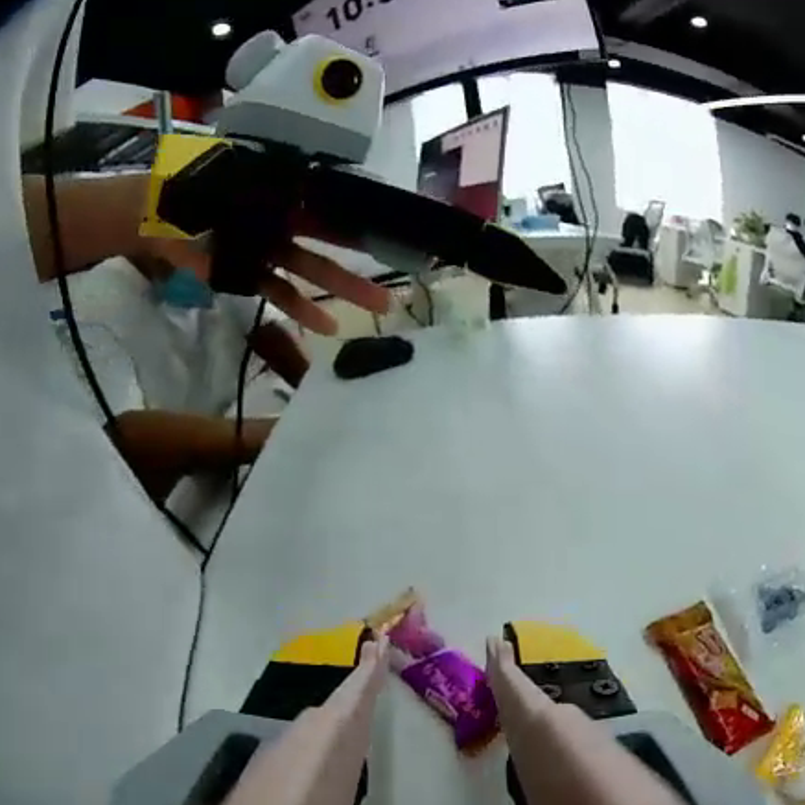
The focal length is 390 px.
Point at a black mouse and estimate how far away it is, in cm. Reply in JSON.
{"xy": [363, 356], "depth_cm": 44.8}
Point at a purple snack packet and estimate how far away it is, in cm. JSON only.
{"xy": [450, 682], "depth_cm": 14.4}
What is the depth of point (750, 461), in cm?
24.6
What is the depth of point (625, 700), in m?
0.063
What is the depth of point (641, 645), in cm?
15.5
